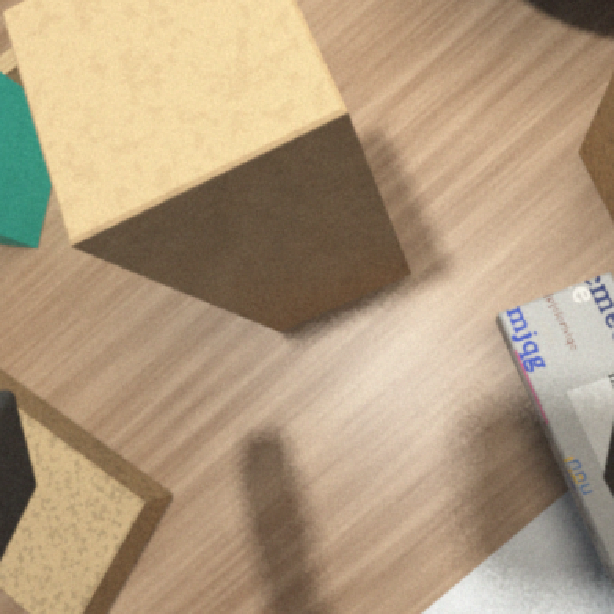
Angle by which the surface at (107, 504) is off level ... 0°
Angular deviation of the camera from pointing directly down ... 15°
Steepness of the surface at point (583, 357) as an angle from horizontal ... 0°
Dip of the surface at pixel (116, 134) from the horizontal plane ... 0°
